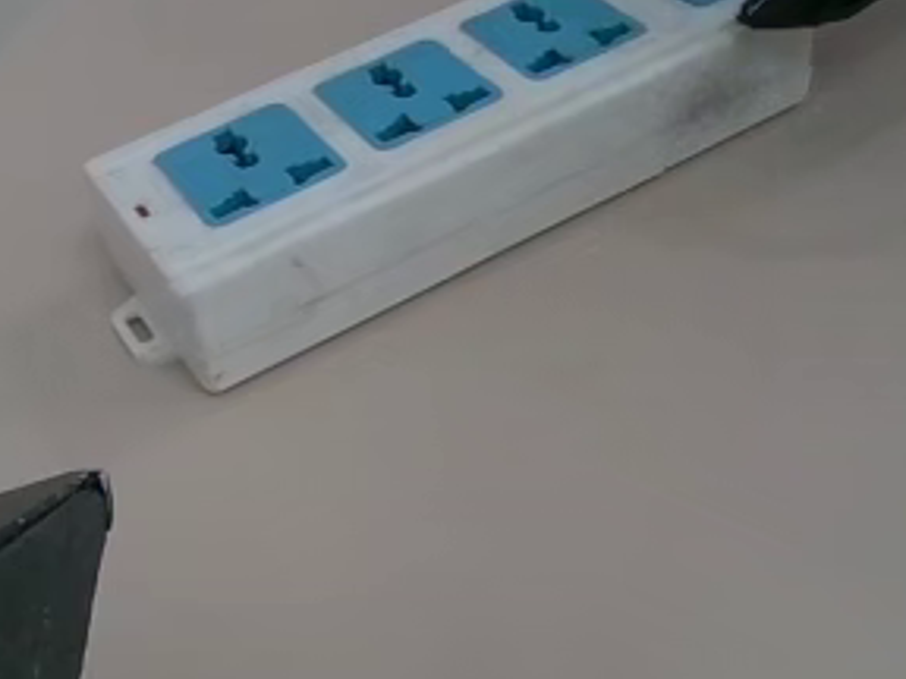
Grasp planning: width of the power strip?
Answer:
roughly 6.1 centimeters
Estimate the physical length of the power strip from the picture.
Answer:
roughly 15.3 centimeters
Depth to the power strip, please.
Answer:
roughly 26.7 centimeters
